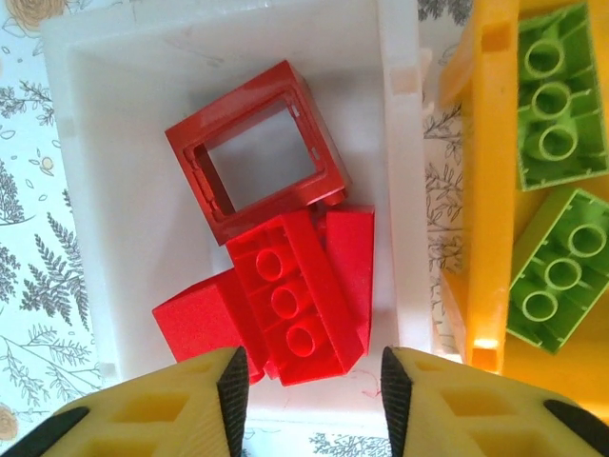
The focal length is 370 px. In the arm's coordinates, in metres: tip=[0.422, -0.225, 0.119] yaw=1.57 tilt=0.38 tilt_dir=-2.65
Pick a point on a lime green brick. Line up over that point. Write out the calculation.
Lime green brick: pixel (561, 123)
Where the gripper would land: (338, 300)
Error right in the picture ~ 0.084 m
Error up in the picture ~ 0.067 m
Picture right, in the arm's axes = (cos(yaw), sin(yaw)) = (cos(1.57), sin(1.57)) = (0.001, 1.000)
Picture up, in the arm's axes = (-sin(yaw), cos(yaw)) = (-1.000, 0.001)
Move = error right * picture right + error up * picture up = 0.084 * (0.001, 1.000) + 0.067 * (-1.000, 0.001) = (-0.067, 0.084) m
Target = tip + move = (0.422, -0.225) + (-0.067, 0.084) = (0.355, -0.141) m
Distance to move = sqrt((-0.067)**2 + 0.084**2) = 0.107 m
Lined up to begin with (within 0.02 m)? 0.107 >= 0.02, so no
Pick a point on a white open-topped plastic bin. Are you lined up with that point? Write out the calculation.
White open-topped plastic bin: pixel (134, 67)
Where the gripper would land: (338, 300)
Error right in the picture ~ -0.074 m
Error up in the picture ~ 0.090 m
Picture right, in the arm's axes = (cos(yaw), sin(yaw)) = (cos(1.57), sin(1.57)) = (0.001, 1.000)
Picture up, in the arm's axes = (-sin(yaw), cos(yaw)) = (-1.000, 0.001)
Move = error right * picture right + error up * picture up = -0.074 * (0.001, 1.000) + 0.090 * (-1.000, 0.001) = (-0.090, -0.074) m
Target = tip + move = (0.422, -0.225) + (-0.090, -0.074) = (0.332, -0.299) m
Distance to move = sqrt((-0.090)**2 + (-0.074)**2) = 0.117 m
Lined up (within 0.02 m)? 0.117 >= 0.02, so no
